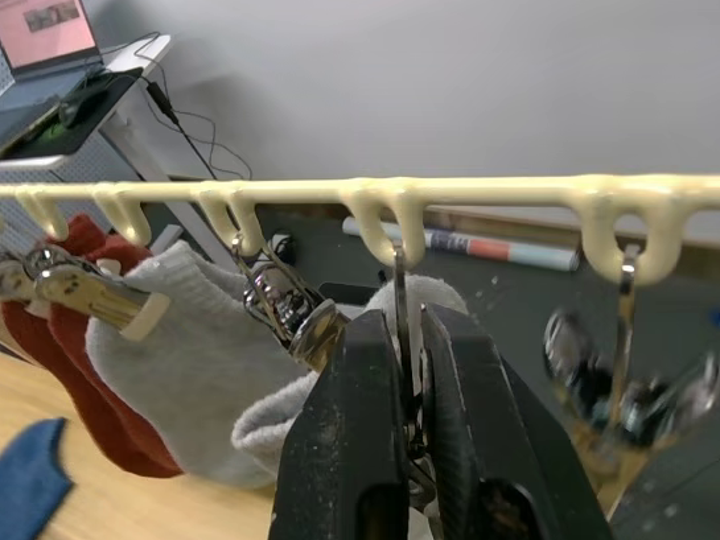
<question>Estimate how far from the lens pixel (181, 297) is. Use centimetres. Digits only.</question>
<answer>18.2</answer>
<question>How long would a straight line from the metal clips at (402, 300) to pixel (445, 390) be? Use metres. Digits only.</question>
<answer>0.025</answer>
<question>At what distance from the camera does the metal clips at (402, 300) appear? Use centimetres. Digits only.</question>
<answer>9.6</answer>
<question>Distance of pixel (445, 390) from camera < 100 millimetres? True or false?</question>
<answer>True</answer>
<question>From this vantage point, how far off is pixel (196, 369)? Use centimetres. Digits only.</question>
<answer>20.1</answer>
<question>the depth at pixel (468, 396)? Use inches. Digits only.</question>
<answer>2.7</answer>
